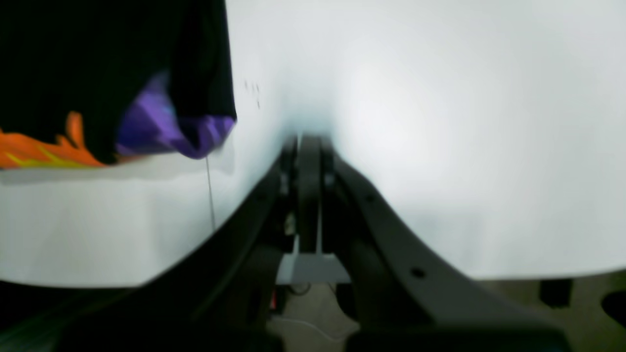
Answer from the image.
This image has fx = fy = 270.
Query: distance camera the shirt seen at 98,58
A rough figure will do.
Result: The distance from the camera to the shirt seen at 98,58 is 14 centimetres.
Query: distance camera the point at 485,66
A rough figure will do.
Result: The distance from the camera to the point at 485,66 is 16 centimetres.
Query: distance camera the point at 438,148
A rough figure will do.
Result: The distance from the camera to the point at 438,148 is 17 centimetres.
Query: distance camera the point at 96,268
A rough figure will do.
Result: The distance from the camera to the point at 96,268 is 20 centimetres.
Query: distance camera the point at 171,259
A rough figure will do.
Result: The distance from the camera to the point at 171,259 is 19 centimetres.
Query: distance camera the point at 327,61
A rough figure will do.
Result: The distance from the camera to the point at 327,61 is 17 centimetres.
